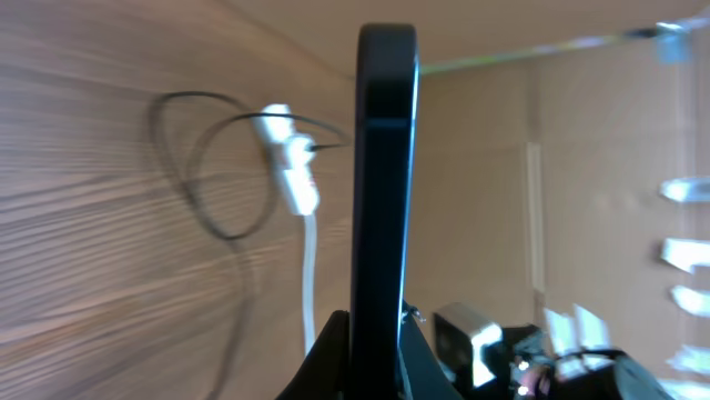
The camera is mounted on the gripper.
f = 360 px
The scene depth at the socket at pixel (287, 167) is 0.613 metres.
In this image, the depth of the phone at pixel (386, 167) is roughly 0.059 metres.
The spot at pixel (463, 226) sits 0.987 metres from the camera.
